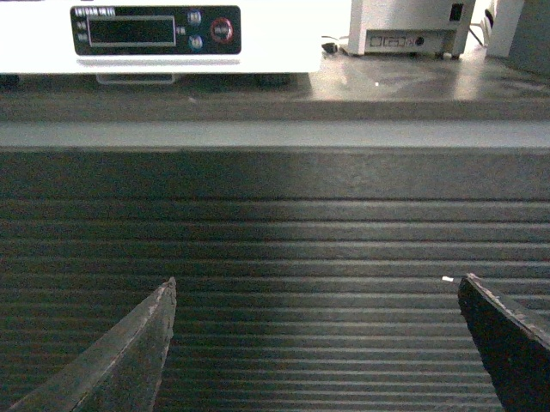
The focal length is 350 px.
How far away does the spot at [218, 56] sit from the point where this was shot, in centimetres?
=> 30.0 centimetres
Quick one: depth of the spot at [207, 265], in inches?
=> 13.6 inches
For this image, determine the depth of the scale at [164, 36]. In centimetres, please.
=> 29.2 centimetres
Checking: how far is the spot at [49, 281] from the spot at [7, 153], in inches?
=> 5.7 inches
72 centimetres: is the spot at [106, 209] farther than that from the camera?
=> No
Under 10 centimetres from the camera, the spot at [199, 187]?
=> No
